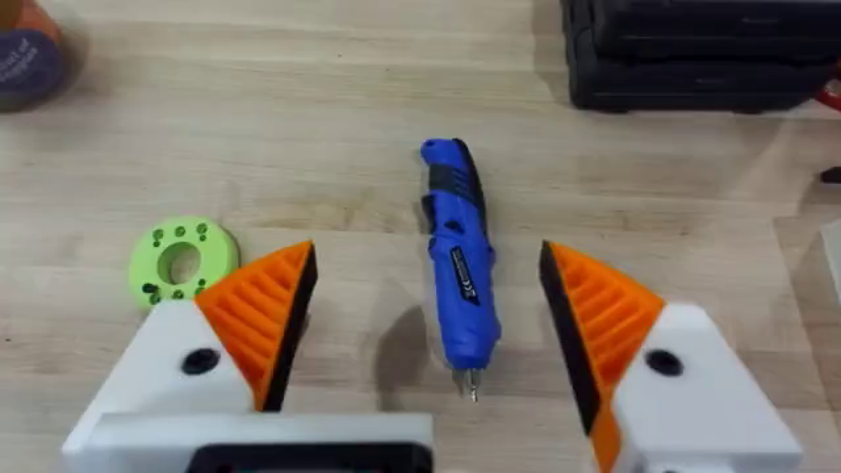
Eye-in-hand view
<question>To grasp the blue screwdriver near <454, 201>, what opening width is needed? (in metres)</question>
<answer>0.047 m, roughly.</answer>
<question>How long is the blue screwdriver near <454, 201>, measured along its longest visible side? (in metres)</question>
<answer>I'd guess 0.213 m.</answer>
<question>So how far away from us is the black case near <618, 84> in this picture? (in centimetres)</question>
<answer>About 43.8 cm.</answer>
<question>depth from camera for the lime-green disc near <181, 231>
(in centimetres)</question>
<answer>Somewhere near 43.0 cm.</answer>
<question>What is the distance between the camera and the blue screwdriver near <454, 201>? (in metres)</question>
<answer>I'd say 0.411 m.</answer>
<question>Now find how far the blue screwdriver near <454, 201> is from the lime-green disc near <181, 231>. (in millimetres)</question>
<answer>Somewhere around 244 mm.</answer>
